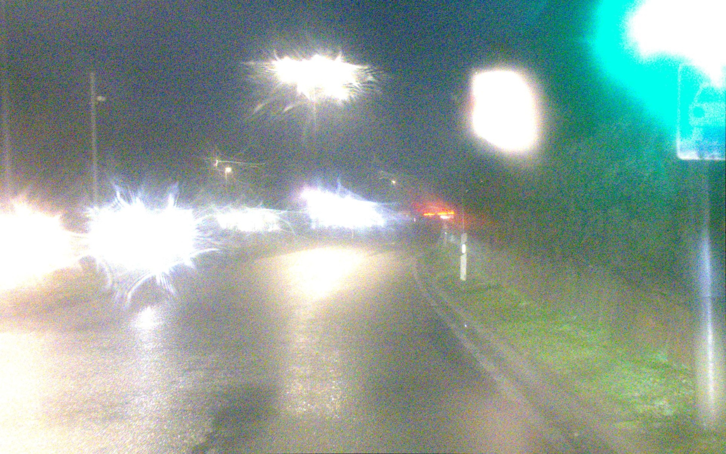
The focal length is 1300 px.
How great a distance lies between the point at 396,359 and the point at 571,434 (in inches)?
194

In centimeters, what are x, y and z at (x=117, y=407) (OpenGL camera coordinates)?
(-193, -147, -1032)

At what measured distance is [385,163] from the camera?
226 ft

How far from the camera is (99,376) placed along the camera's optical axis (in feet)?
40.5

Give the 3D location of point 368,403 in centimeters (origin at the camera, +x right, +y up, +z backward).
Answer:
(7, -149, -1078)

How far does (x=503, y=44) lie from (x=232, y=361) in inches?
427

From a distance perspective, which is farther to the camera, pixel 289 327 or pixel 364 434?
pixel 289 327

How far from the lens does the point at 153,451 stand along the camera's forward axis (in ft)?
27.9

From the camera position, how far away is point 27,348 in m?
14.9

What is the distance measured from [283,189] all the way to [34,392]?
5782cm

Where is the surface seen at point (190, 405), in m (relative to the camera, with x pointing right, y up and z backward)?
(-1.38, -1.48, -10.52)

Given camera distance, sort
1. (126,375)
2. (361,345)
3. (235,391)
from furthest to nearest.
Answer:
(361,345) > (126,375) > (235,391)

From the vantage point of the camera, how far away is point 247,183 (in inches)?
2707

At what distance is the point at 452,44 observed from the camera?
22.7 meters

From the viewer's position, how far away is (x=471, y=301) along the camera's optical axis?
22.2 metres

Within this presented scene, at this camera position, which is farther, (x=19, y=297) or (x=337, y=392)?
(x=19, y=297)

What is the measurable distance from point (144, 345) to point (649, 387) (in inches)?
282

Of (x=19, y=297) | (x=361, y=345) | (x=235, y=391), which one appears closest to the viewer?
(x=235, y=391)

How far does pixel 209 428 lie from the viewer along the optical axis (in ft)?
31.4

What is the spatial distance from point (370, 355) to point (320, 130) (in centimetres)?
5481

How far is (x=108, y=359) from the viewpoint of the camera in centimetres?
1420

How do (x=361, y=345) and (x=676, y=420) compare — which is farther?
(x=361, y=345)

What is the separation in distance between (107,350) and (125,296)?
405 inches
